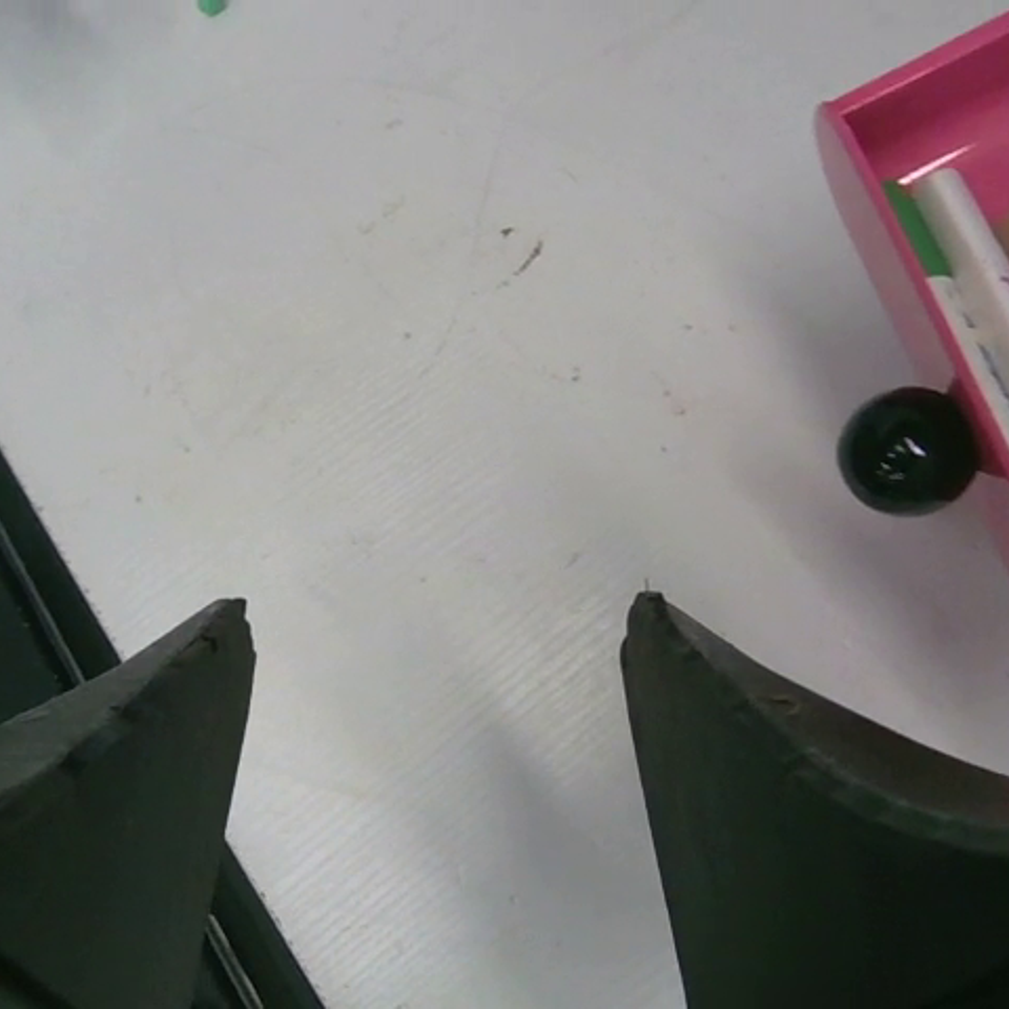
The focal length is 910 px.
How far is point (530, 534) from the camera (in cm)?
34.5
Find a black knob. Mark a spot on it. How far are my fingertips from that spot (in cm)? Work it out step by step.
Where the fingertips would meet: pixel (437, 620), depth ≈ 14.9 cm
Black knob: pixel (911, 461), depth ≈ 20.4 cm
Forward = object depth − fingertip depth = 20.4 − 14.9 = 5.5 cm
Right of the fingertips ≈ 10.6 cm
Down from the fingertips ≈ -2.9 cm
Total distance = √(forward² + right² + down²) = √(5.5² + 10.6² + (-2.9)²) = 12.3 cm
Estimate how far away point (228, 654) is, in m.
0.131
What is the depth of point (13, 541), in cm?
39.3
